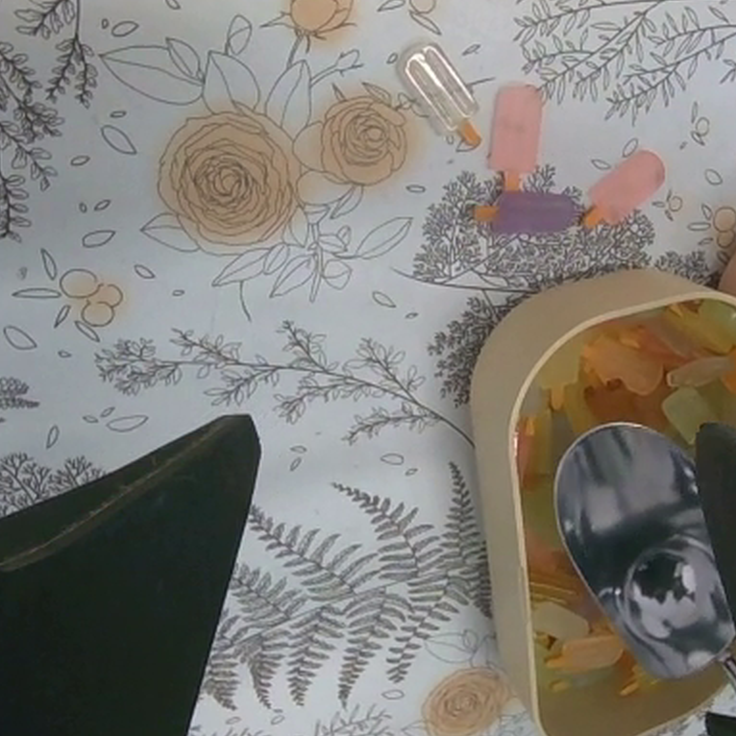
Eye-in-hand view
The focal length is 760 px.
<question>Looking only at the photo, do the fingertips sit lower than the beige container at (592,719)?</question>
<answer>No.</answer>
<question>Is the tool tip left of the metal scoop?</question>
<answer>yes</answer>
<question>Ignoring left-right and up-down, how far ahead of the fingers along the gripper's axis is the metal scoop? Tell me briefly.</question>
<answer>Around 34 mm forward.</answer>
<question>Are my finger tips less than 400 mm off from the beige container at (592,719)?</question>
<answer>yes</answer>
